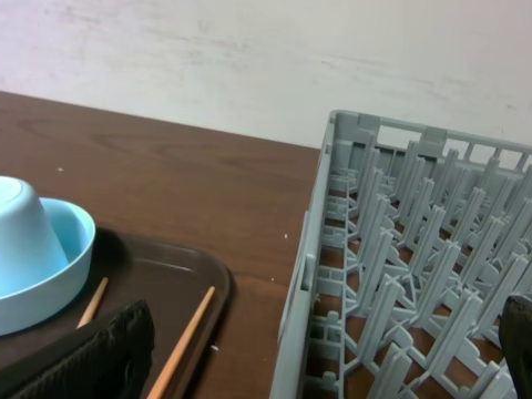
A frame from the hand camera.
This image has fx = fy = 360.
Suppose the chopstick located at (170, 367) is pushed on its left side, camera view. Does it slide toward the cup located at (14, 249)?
No.
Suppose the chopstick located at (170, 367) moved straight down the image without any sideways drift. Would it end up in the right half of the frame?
No.
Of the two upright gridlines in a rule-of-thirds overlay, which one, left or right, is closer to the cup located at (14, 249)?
Left.
